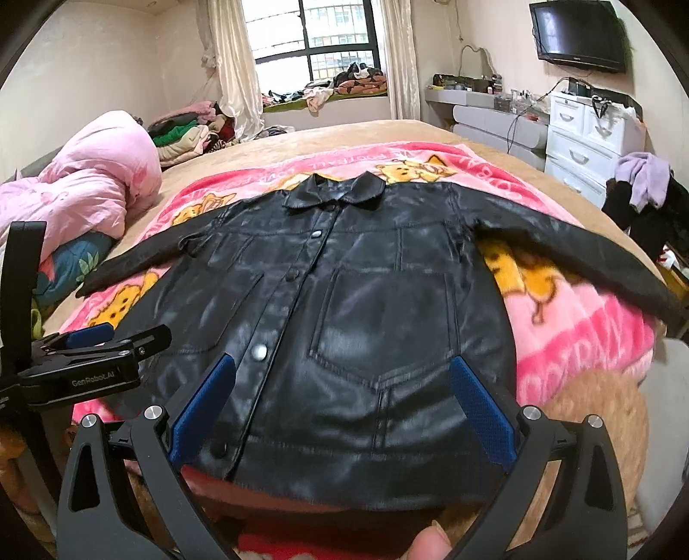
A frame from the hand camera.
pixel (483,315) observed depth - 0.21 meters
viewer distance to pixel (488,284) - 0.24 meters
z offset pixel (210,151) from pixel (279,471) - 1.65 meters
